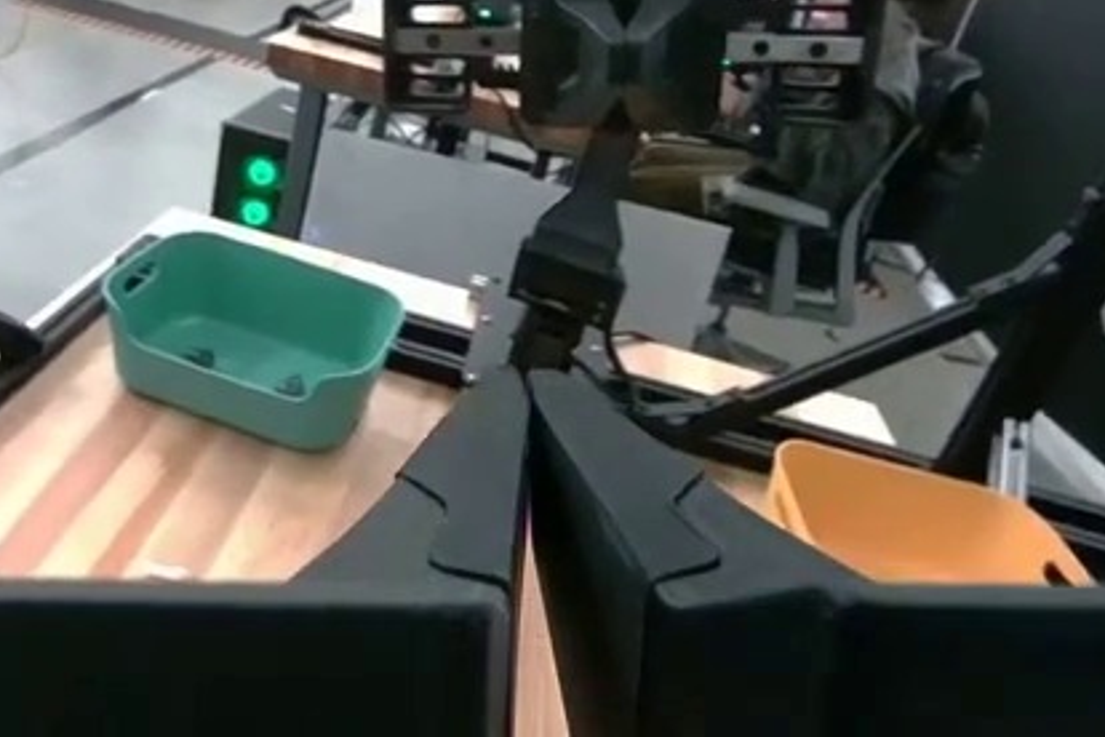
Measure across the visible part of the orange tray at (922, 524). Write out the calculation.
Actual size: about 22.4 cm
Edges: (769, 492), (1087, 573)
Size in pixels = sqrt((1087 - 769)^2 + (573 - 492)^2) = 328 px
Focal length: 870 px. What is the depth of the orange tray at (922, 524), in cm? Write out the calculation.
Depth = focal length * actual size / size in pixels = 870 * 22.4 / 328 = 59.4 cm
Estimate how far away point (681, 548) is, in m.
0.062
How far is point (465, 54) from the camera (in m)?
0.344
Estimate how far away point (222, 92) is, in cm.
403.2
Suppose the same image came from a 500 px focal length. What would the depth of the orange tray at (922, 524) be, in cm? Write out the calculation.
Depth = focal length * actual size / size in pixels = 500 * 22.4 / 328 = 34.1 cm
